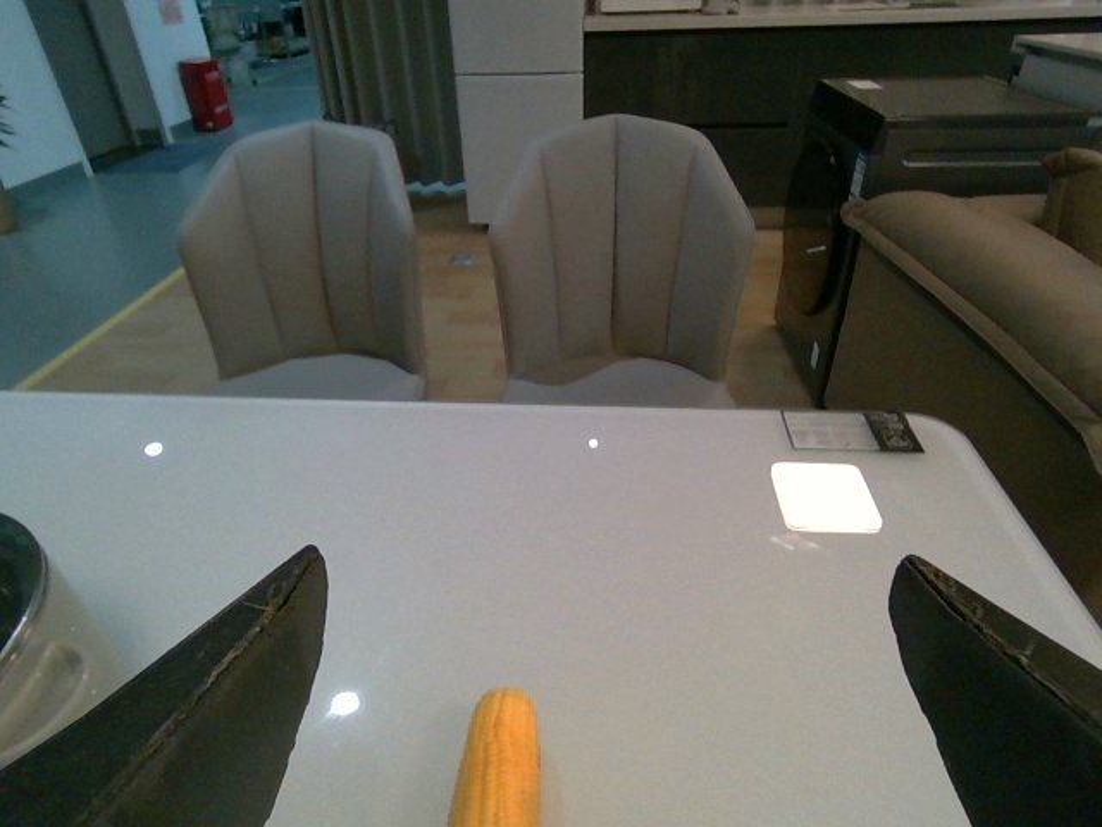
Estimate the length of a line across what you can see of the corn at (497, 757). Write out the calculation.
True span ≈ 4.1 cm
Edge pixels: (464, 757), (538, 757)
Apparent span = 538 − 464 = 74 px
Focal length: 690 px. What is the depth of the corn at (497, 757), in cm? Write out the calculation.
Distance = focal length × true span ÷ apparent span = 690 × 4.1 ÷ 74 = 38.2 cm
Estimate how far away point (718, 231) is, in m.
1.093
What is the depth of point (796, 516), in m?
0.640
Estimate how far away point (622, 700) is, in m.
0.471
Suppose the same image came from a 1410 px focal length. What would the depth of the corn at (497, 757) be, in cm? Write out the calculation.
Distance = focal length × true span ÷ apparent span = 1410 × 4.1 ÷ 74 = 78.1 cm
